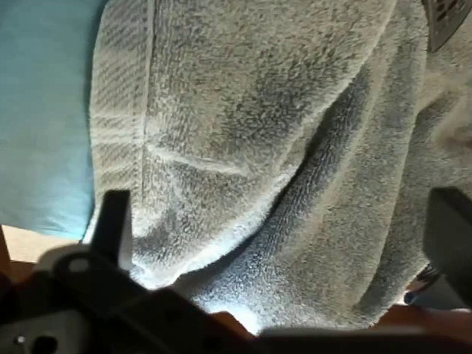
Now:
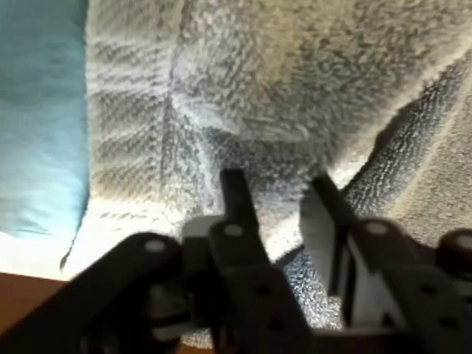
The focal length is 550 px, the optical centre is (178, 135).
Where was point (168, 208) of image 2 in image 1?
[149, 211]
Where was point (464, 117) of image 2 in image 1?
[373, 130]
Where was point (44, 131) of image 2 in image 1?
[64, 166]
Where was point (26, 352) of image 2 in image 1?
on the gripper
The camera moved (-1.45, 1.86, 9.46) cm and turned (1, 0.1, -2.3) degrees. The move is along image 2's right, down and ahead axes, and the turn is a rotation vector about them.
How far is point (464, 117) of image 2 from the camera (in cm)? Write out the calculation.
Match in image 1: (373, 130)
Lens distortion: small
With the camera's turn undone = (373, 130) rotated by (-1, -0.1, 2.3) degrees = (372, 147)
Parallax in x = 372 - 464 = -92 px
Pixels from centre = 372 - 178 = 194 px
Depth = (focal length × move right - pixels from centre × move ahead) / parallax = (550 × (-1.45) - 194 × 9.46) / (-92) = (-797.5 - 1835.24) / (-92) = -2632.74 / (-92) = 28.6 cm
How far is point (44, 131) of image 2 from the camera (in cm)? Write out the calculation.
Match in image 1: (64, 166)
Lens distortion: small
With the camera's turn undone = (64, 166) rotated by (-1, -0.1, 2.3) degrees = (62, 171)
Parallax in y = 171 - 131 = 40 px
Pixels from centre = 171 - 135 = 36 px
Depth = (focal length × move down - pixels from centre × move ahead) / parallax = (550 × 1.86 - 36 × 9.46) / 40 = (1023 - 340.56) / 40 = 682.44 / 40 = 17.1 cm
